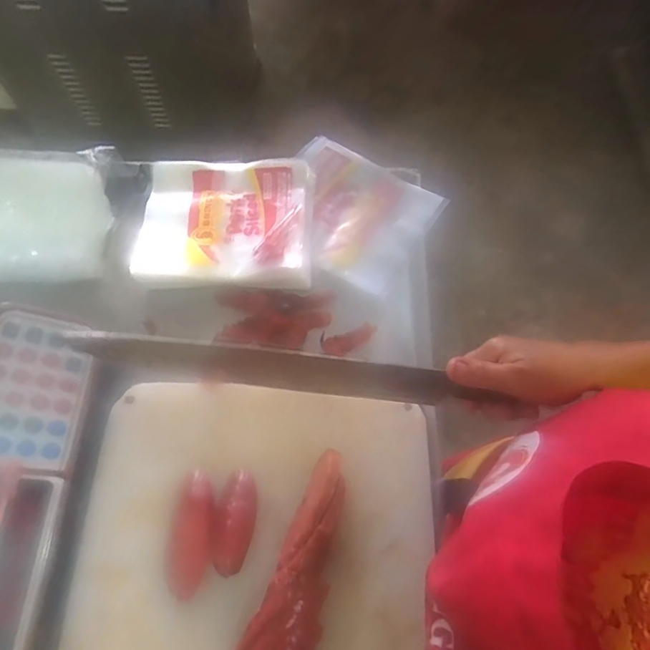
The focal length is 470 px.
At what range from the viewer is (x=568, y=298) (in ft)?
5.08

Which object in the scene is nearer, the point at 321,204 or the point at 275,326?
the point at 275,326

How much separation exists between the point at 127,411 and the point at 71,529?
106 mm

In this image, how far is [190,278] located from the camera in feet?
1.64

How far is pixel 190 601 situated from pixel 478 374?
11.53 inches

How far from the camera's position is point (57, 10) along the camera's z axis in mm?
1153

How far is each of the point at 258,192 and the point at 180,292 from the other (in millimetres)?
151

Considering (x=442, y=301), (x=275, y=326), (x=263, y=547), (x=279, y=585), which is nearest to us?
(x=279, y=585)

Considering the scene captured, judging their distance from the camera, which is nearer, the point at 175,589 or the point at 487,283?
the point at 175,589

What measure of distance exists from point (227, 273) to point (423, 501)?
0.30 meters

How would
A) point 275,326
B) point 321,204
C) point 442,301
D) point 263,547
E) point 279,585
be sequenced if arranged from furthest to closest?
1. point 442,301
2. point 321,204
3. point 275,326
4. point 263,547
5. point 279,585

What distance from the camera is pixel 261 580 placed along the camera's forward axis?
0.38m

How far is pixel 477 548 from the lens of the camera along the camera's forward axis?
0.776 feet

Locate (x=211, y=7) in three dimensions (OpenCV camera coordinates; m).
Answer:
(-0.300, -0.841, 1.238)

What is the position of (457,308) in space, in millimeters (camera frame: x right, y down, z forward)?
(435, -55, 1540)

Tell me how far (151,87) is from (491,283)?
121.8cm

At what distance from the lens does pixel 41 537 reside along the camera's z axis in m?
0.38

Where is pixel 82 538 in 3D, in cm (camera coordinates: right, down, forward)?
(-21.0, 18.5, 40.4)

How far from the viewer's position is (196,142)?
1.56m

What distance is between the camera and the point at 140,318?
0.50 metres

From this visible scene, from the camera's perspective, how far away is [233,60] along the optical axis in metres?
1.37

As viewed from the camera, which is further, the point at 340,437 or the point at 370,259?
the point at 370,259

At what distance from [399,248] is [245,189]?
0.19 m
